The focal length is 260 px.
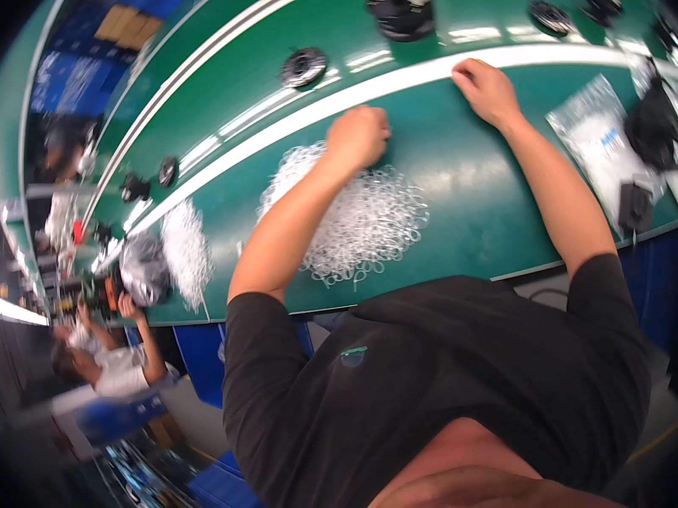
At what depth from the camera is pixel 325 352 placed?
0.944 ft

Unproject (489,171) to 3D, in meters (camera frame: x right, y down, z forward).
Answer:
(0.232, -0.129, 0.340)

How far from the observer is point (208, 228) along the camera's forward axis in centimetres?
59.9

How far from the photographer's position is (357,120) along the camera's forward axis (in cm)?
32.7

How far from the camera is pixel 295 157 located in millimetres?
455

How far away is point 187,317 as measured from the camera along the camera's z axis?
2.247 ft

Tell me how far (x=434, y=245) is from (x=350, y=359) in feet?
0.75

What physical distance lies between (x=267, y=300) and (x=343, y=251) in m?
0.16

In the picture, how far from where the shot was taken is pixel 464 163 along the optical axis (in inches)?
13.90

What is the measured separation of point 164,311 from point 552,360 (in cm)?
99.7

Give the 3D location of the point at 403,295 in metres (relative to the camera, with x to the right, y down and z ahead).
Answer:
(0.099, 0.064, 0.389)

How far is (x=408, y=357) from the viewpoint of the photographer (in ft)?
0.78

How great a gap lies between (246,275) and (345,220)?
17.8 centimetres

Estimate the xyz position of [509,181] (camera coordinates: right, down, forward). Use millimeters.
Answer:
(263, -113, 330)

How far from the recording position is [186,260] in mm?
617

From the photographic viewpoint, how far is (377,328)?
31.1cm
